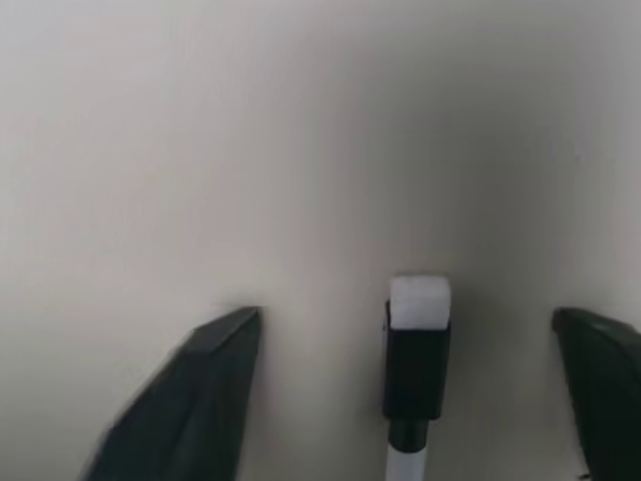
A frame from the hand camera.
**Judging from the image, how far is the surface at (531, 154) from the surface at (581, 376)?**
4.2 cm

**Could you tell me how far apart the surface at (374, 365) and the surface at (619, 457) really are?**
5.3 cm

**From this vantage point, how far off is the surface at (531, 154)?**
10.7 cm

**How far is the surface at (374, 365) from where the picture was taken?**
12.9 cm

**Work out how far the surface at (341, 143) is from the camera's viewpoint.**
10.8 cm

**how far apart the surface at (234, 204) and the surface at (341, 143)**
2.3 cm

